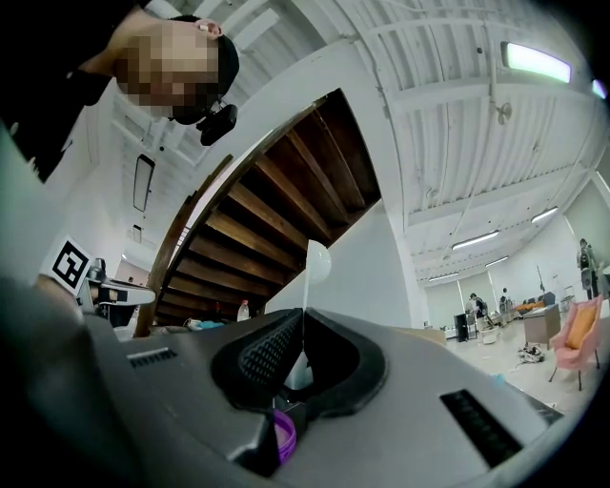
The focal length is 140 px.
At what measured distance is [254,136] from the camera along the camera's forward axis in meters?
0.933

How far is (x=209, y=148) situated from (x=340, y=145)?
1.144 m

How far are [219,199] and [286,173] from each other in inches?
21.49

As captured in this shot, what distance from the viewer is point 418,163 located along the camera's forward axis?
123.8cm

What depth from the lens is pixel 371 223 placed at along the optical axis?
1.600 m

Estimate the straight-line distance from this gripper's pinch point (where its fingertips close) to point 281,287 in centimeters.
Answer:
185.1

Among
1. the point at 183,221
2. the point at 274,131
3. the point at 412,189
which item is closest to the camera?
the point at 274,131

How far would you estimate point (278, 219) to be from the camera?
1.281 m

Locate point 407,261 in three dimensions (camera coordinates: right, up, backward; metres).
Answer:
(1.309, -0.289, -1.584)

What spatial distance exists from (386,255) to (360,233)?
38.6cm

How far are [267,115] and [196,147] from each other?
983 mm

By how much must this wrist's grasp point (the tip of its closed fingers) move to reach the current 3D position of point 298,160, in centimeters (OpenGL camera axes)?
(-3.2, 63.6, -88.8)

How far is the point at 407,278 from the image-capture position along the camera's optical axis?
49.57 inches

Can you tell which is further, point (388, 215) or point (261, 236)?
point (388, 215)

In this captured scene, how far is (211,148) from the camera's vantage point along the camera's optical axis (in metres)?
0.978

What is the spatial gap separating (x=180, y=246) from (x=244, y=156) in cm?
91.7

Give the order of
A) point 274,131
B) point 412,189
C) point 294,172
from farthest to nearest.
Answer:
point 412,189 → point 294,172 → point 274,131

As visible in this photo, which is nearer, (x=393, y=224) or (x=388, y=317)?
(x=388, y=317)

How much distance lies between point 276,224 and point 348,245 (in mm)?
873

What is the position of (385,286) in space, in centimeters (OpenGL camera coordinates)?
(80.2, -46.9, -127.1)

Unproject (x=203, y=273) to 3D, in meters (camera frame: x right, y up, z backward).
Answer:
(-0.975, -0.332, -1.213)

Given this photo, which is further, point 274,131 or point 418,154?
point 418,154

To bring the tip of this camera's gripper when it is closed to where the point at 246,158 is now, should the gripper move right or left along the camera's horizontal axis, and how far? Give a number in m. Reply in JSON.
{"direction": "left", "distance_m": 0.385}

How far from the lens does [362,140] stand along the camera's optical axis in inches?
42.79

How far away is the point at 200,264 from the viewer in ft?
3.942

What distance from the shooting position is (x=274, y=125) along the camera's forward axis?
86.3cm

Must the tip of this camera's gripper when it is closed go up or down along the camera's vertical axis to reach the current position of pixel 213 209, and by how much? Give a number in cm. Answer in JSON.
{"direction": "up", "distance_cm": 25.7}
